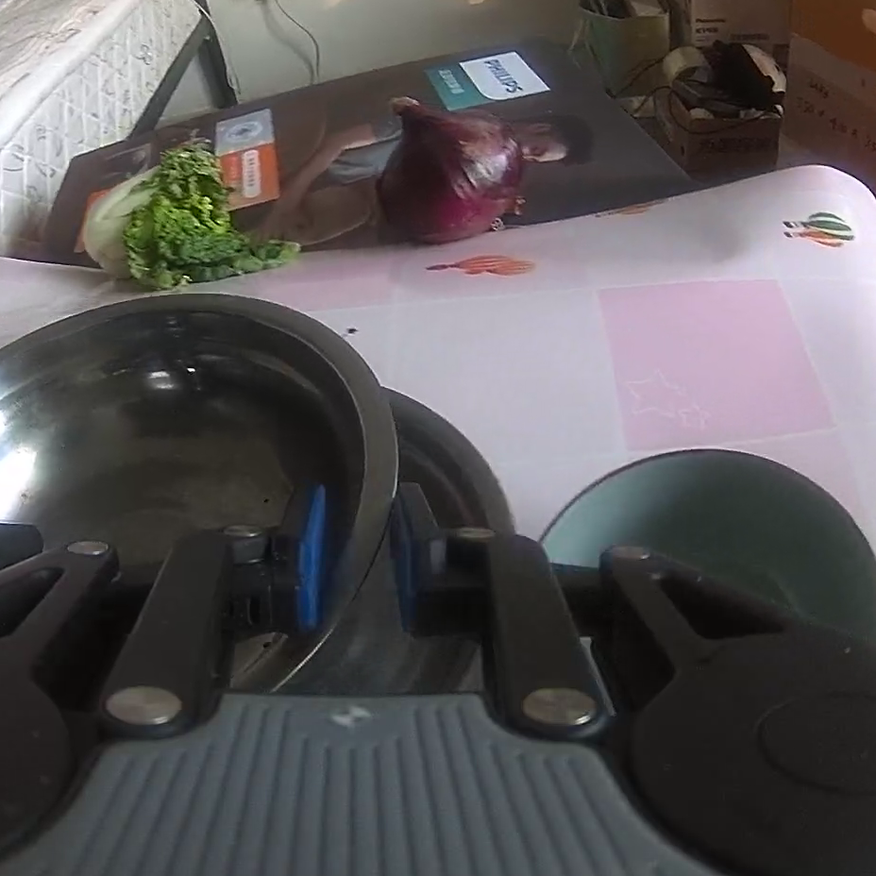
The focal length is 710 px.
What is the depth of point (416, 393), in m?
0.321
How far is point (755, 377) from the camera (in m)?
0.285
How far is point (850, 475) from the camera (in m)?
0.236
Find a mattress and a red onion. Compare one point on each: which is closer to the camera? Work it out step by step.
Mattress: pixel (55, 71), depth ≈ 83.0 cm
Red onion: pixel (453, 174), depth ≈ 42.4 cm
Compare the depths: 42.4 < 83.0
Closer to the camera: red onion
